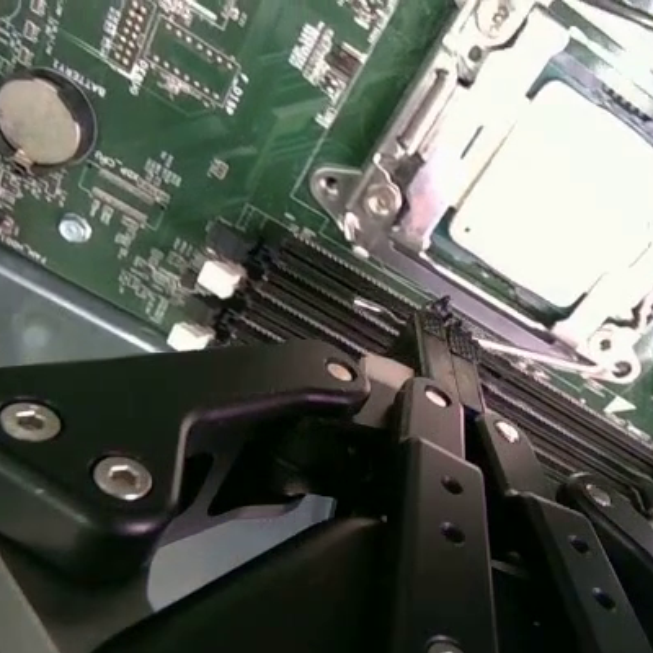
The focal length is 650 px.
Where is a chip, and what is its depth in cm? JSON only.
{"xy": [583, 172], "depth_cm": 14.6}
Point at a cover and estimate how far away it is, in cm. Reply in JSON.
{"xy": [413, 131], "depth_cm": 14.5}
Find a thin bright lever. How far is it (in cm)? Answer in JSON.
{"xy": [524, 350], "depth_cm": 17.9}
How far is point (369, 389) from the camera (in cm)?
11.4
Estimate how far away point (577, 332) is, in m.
0.17
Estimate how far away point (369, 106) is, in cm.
14.9
